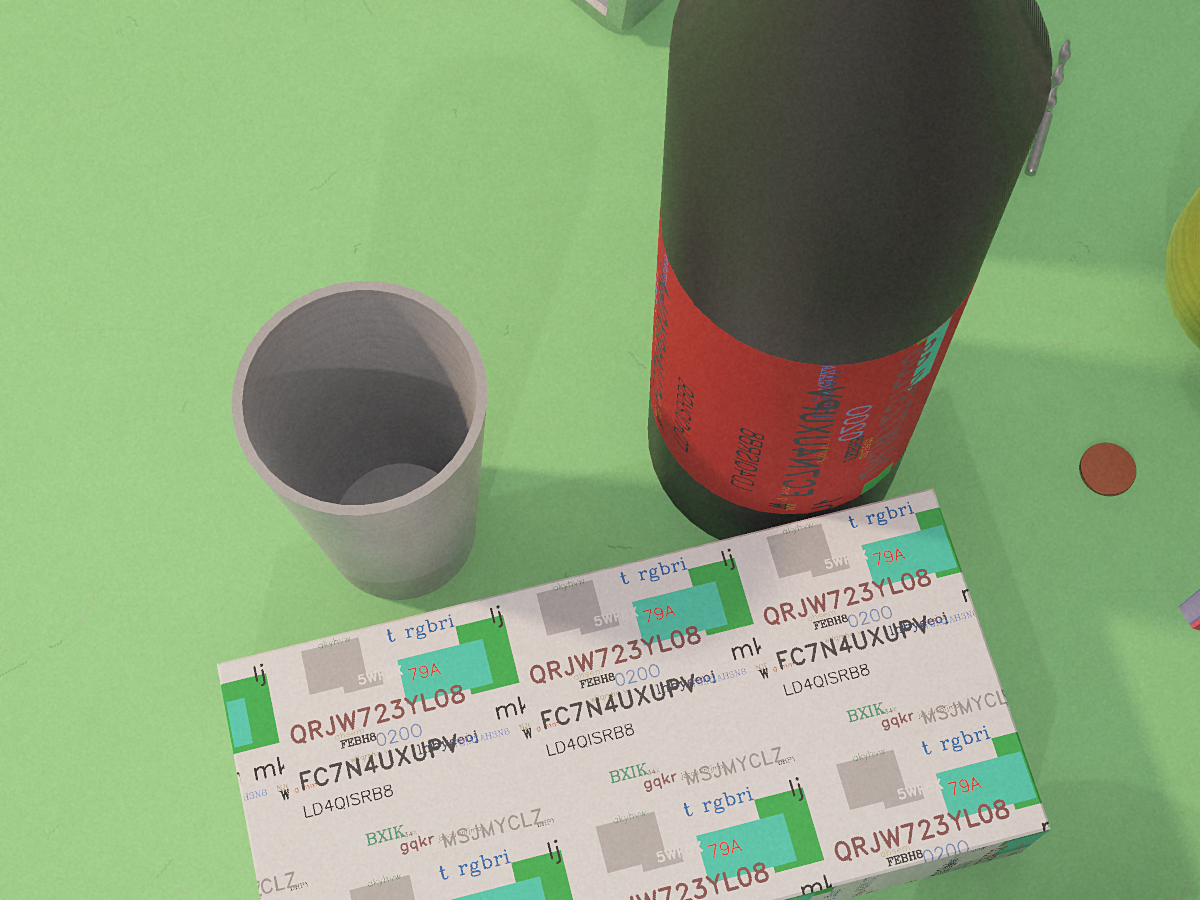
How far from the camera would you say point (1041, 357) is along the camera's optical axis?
2.135 ft

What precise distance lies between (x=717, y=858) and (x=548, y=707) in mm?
68

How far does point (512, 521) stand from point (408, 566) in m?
0.063

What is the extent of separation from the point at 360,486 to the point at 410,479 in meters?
0.017

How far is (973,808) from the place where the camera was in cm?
54.8

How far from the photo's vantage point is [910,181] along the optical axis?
402 millimetres

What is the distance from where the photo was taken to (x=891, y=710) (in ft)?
1.835

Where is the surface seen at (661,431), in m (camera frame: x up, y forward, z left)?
(0.006, 0.594, -0.020)

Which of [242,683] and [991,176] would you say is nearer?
[991,176]

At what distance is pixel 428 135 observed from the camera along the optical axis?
68.5 cm

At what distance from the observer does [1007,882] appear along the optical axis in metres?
0.584

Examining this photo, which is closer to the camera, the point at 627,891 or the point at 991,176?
the point at 991,176

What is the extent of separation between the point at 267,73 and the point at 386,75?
0.147ft

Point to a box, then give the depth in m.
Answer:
[648, 731], 0.557 m

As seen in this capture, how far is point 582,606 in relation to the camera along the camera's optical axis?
0.572 m

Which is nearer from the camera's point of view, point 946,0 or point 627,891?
point 946,0

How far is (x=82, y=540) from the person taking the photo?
626 millimetres

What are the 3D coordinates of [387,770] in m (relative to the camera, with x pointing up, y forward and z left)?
(-0.096, 0.553, 0.064)
